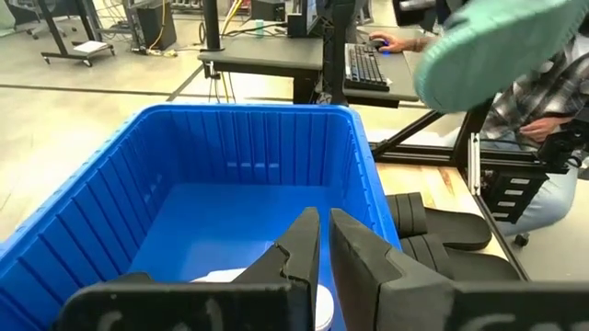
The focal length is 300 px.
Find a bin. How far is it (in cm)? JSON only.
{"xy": [179, 202], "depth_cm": 64.3}
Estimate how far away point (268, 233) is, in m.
0.585
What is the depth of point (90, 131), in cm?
232.4
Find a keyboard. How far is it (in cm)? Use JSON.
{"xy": [364, 78], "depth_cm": 101.5}
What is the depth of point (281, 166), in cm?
67.8
